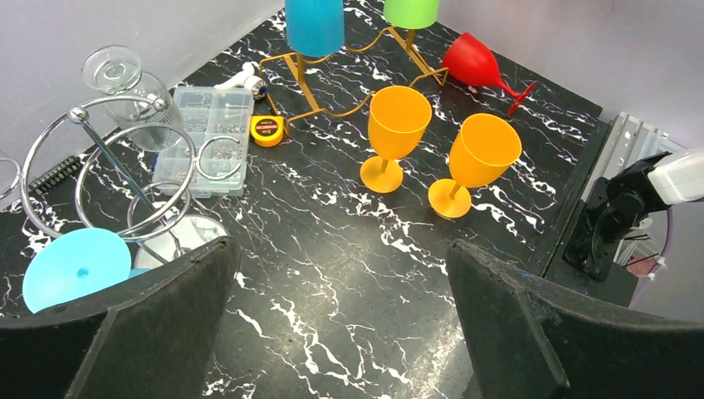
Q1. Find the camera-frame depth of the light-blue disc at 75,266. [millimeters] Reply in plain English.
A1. From the viewpoint of this photo, the light-blue disc at 75,266 is 279 mm away.

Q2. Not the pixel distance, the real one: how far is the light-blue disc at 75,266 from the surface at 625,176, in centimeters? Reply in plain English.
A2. The straight-line distance between the light-blue disc at 75,266 and the surface at 625,176 is 66.8 cm.

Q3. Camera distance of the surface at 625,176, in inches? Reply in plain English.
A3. The distance between the lens and the surface at 625,176 is 20.2 in.

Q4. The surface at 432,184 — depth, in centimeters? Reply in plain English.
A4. Measured from the camera, the surface at 432,184 is 62.8 cm away.

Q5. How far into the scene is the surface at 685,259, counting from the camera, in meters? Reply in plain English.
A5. Along the camera's viewing axis, the surface at 685,259 is 0.595 m out.

